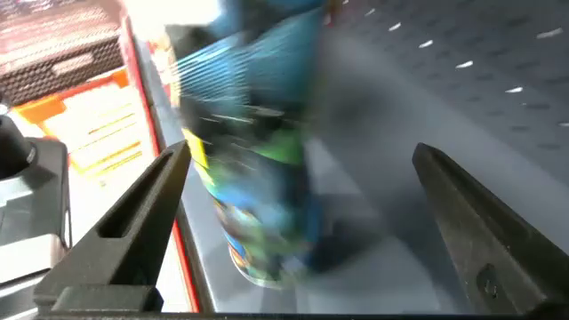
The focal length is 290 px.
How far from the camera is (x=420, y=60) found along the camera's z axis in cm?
34.0

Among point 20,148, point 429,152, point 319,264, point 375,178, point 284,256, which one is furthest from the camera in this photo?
point 20,148

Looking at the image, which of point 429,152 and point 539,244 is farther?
point 429,152

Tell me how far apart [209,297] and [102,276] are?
6.63 inches

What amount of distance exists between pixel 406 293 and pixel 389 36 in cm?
30.6

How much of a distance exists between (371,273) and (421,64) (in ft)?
0.822

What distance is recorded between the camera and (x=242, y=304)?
0.210 metres

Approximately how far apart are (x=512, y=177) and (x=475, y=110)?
0.074 m

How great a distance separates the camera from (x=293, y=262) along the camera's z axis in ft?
0.647

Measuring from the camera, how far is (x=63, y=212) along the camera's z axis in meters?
0.440

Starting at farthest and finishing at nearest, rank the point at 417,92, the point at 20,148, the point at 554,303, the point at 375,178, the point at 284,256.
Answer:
the point at 20,148
the point at 417,92
the point at 375,178
the point at 284,256
the point at 554,303

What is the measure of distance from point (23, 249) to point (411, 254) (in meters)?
0.466

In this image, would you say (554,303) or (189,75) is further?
(189,75)

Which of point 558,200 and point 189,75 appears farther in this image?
point 558,200

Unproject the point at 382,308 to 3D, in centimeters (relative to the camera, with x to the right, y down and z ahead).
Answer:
(7.1, 10.5, 20.4)

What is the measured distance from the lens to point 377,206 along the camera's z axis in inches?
10.35

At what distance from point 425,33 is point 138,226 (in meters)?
0.354

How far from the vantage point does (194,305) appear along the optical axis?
8.23 inches

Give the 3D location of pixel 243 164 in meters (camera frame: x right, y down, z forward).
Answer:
(-0.019, 0.003, 0.142)

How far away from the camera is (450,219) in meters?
0.097

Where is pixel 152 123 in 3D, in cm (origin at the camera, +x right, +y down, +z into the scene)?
(-15.4, -4.2, 34.7)

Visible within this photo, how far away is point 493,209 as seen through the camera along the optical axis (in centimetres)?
8.4

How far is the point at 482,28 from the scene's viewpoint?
26.0cm
